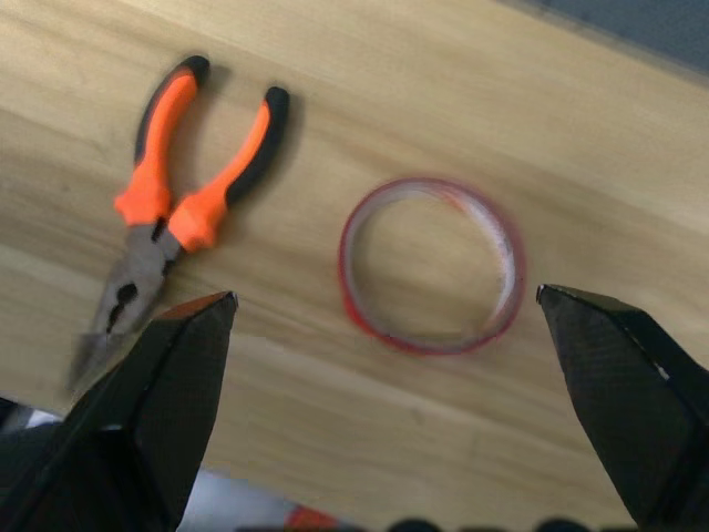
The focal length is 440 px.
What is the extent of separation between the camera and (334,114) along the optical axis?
0.219 metres

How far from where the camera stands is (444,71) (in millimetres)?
235

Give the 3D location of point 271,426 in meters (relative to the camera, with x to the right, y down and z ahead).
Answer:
(-0.033, 0.068, 0.184)

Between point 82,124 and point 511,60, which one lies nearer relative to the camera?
point 82,124

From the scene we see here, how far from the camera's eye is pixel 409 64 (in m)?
0.233

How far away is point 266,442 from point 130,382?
0.426 ft

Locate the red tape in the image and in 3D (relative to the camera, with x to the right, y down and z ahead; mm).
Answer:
(430, 264), at (38, -1, 211)

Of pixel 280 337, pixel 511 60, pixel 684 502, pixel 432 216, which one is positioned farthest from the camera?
pixel 511 60

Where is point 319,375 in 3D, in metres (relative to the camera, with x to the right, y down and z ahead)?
(-0.014, 0.048, 0.191)

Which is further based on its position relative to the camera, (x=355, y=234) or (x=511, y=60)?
(x=511, y=60)

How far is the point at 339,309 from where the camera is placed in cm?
19.8

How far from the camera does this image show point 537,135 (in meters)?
0.236

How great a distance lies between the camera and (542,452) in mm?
201

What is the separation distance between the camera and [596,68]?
0.254 m

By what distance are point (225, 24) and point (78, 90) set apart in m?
0.078

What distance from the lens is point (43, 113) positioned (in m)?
0.195

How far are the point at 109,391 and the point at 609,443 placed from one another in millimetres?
84

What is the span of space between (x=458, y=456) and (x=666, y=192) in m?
0.184
